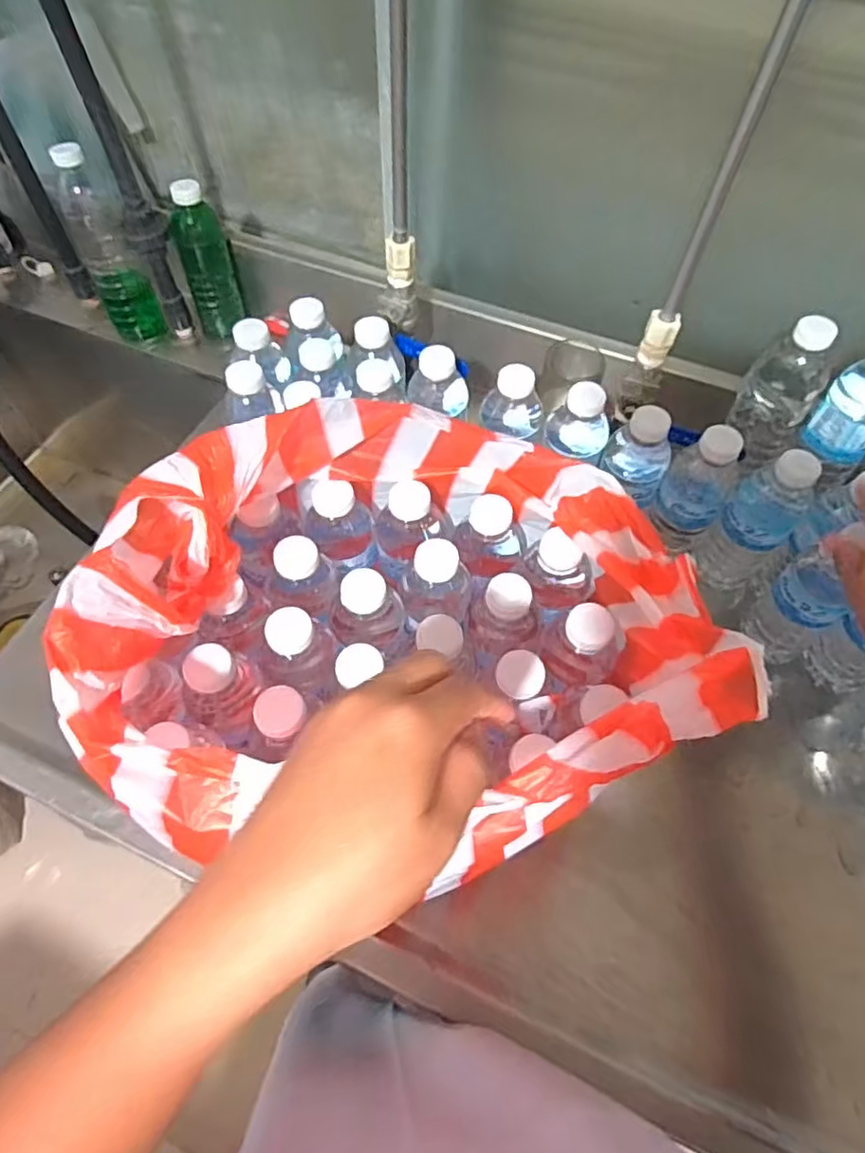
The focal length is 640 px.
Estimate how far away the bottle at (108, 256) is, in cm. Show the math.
Opposite edges: (52, 145), (152, 344)
Real span ≈ 26.2 cm
Span in pixels = √((152 − 52)² + (344 − 145)²) = 223 px
Distance from the camera = focal length × real span / span in pixels = 640 × 26.2 / 223 = 75.2 cm
